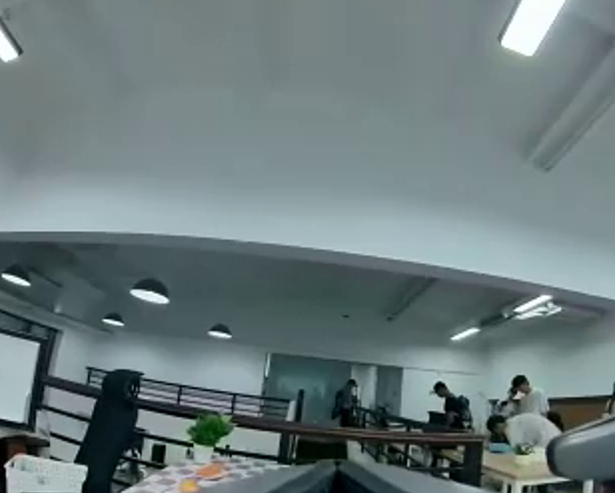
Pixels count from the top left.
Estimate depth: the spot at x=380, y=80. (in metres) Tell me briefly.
The camera is 2.56 meters from the spot at x=380, y=80.
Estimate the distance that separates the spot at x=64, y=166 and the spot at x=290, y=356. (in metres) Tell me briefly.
~5.63 meters
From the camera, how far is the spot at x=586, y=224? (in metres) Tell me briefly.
I'd say 2.29 meters.
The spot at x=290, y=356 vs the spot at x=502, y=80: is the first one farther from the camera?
Yes
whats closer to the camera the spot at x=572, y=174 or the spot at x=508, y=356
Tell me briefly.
That would be the spot at x=572, y=174.
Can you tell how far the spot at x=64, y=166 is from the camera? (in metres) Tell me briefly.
Around 2.68 meters.
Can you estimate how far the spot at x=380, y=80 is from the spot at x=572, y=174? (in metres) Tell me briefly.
The distance is about 2.14 meters.
